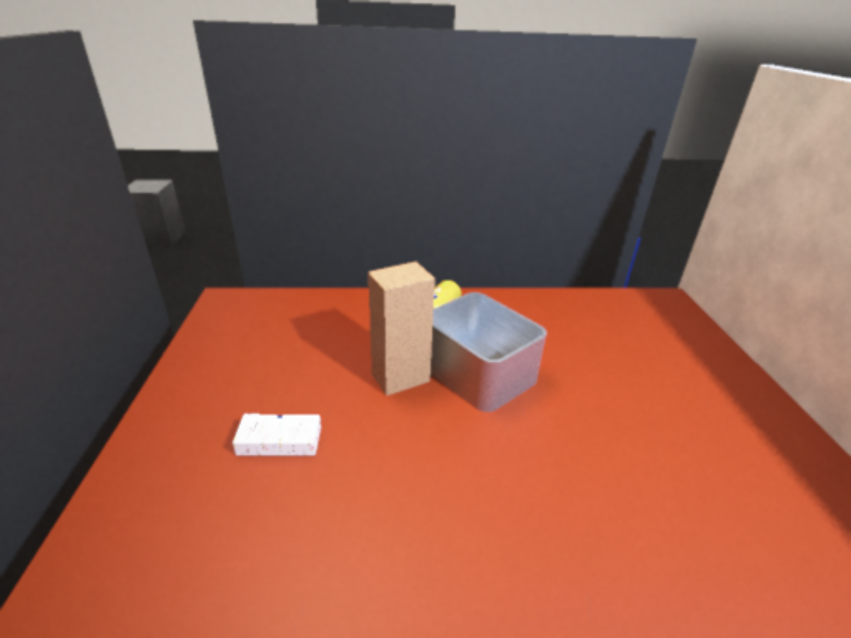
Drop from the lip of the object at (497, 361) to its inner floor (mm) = 91
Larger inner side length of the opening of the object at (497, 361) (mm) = 156
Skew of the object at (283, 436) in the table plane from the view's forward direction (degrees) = 87
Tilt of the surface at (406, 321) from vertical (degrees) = 0
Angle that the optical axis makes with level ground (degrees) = 33
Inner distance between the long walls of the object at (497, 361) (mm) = 126
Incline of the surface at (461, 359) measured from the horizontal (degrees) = 90
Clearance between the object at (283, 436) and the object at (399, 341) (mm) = 114
